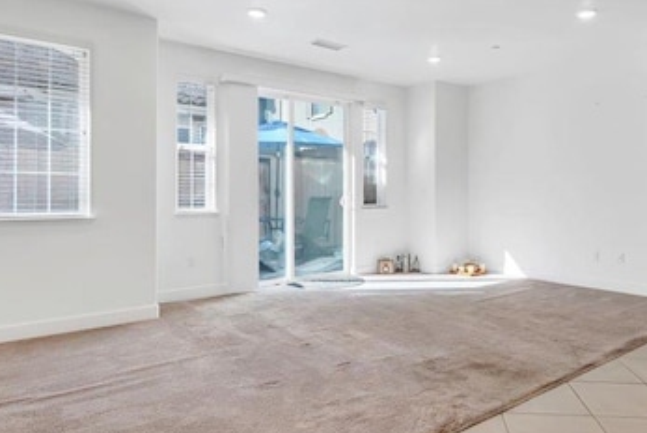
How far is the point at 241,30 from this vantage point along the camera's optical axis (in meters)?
4.82

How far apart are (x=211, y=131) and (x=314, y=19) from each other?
1.88 metres

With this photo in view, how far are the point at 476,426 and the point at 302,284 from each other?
152 inches

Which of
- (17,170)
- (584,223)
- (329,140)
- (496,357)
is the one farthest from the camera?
(329,140)

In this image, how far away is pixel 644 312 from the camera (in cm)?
436

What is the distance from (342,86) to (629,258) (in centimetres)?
408

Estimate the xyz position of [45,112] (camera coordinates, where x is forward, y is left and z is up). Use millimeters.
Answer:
(4238, 2191, 848)

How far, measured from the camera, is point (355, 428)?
248cm

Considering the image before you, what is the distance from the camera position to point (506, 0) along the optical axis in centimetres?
380

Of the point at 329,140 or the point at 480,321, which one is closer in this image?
the point at 480,321

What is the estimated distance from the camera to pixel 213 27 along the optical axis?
4747 millimetres

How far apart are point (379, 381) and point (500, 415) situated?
2.48 feet

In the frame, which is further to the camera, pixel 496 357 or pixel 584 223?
pixel 584 223

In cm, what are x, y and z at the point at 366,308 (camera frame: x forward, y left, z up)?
(491, -45, -89)

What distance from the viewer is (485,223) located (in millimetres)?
6859

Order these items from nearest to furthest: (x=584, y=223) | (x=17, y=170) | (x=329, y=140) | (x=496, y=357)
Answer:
(x=496, y=357), (x=17, y=170), (x=584, y=223), (x=329, y=140)

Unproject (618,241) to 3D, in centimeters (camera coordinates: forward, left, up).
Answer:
(528, -335, -28)

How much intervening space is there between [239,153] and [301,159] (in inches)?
39.5

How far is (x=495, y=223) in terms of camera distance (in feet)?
22.1

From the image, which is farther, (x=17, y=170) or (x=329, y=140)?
(x=329, y=140)

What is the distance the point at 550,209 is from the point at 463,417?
4.24m

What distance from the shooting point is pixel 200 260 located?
18.4ft

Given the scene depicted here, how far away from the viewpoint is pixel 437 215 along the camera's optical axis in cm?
684
